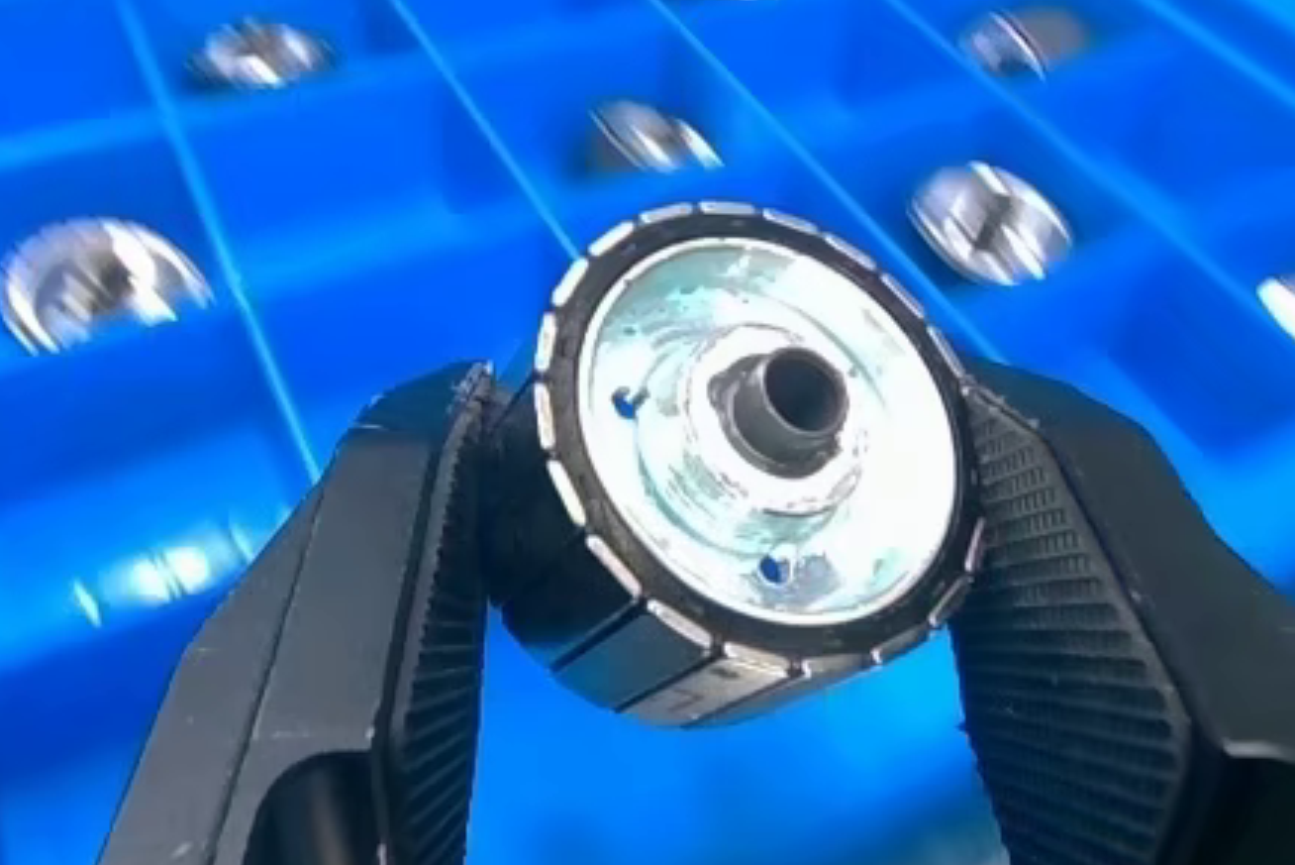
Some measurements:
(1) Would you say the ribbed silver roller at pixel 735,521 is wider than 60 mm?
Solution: no
